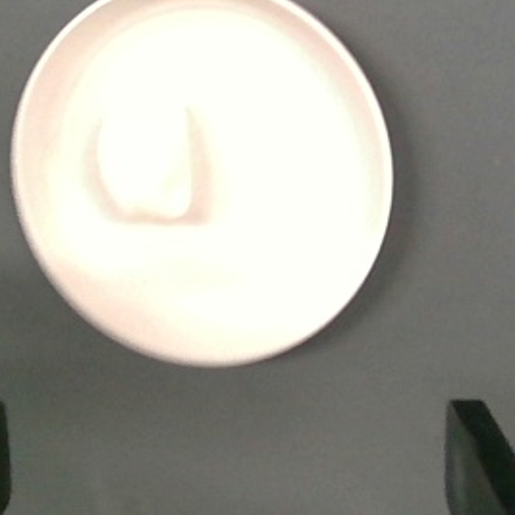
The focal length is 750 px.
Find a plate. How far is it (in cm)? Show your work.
Location: (203, 164)
Opposite edges: (63, 31), (341, 309)
Apparent size = sqrt((341 - 63)^2 + (309 - 31)^2) = 393 px
Actual size ≈ 19.6 cm
Depth = focal length * actual size / apparent size = 750 * 19.6 / 393 = 37.4 cm
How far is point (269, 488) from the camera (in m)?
0.416
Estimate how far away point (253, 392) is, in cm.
40.9
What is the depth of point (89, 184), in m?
0.398
